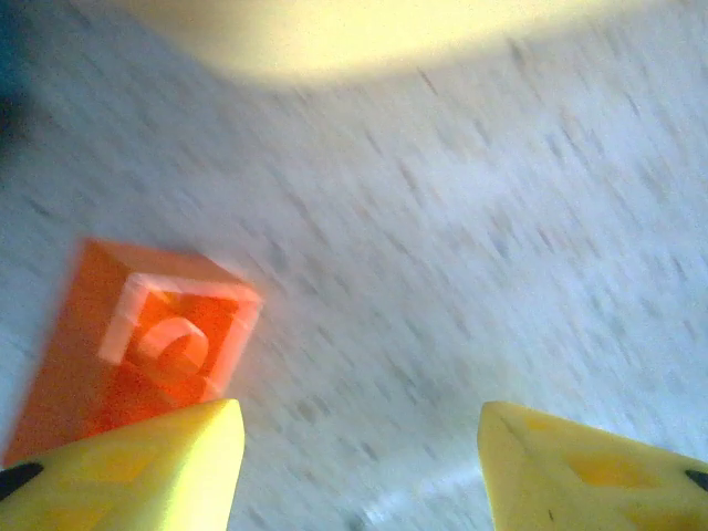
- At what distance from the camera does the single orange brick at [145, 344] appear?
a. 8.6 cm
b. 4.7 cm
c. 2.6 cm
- a. 8.6 cm
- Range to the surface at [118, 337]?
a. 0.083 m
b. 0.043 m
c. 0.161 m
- a. 0.083 m
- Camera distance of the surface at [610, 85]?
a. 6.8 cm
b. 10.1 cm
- b. 10.1 cm
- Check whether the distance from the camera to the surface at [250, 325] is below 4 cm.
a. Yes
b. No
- b. No
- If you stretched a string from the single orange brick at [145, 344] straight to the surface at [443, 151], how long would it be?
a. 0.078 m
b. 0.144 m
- a. 0.078 m
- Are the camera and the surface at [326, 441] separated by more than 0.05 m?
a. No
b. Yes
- b. Yes
